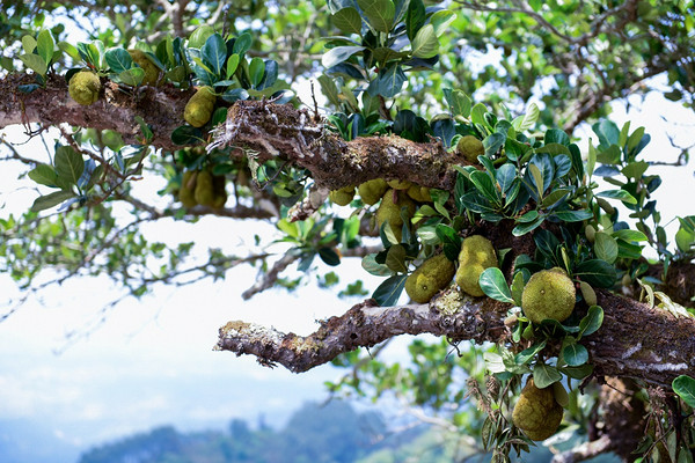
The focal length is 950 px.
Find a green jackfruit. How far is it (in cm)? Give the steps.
Location: (538, 412)
Endpoints: (531, 377), (542, 440)
Apparent size = √((542 - 531)² + (440 - 377)²) = 64 px
True size ≈ 16.6 cm
Depth = focal length · true size / apparent size = 950 · 16.6 / 64 = 246.4 cm
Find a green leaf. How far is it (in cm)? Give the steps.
Location: (51, 200)
Endpoints: (31, 207), (74, 193)
Apparent size = √((74 - 31)² + (207 - 193)²) = 45 px
True size ≈ 13.1 cm
Depth = focal length · true size / apparent size = 950 · 13.1 / 45 = 276.6 cm
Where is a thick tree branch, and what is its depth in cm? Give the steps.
Location: (331, 149)
Endpoints: (218, 126), (454, 175)
Apparent size = √((454 - 218)² + (175 - 126)²) = 241 px
True size ≈ 62.8 cm
Depth = focal length · true size / apparent size = 950 · 62.8 / 241 = 247.6 cm
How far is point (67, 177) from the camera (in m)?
2.803
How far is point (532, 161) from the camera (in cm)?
256.8
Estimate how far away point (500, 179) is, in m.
2.559
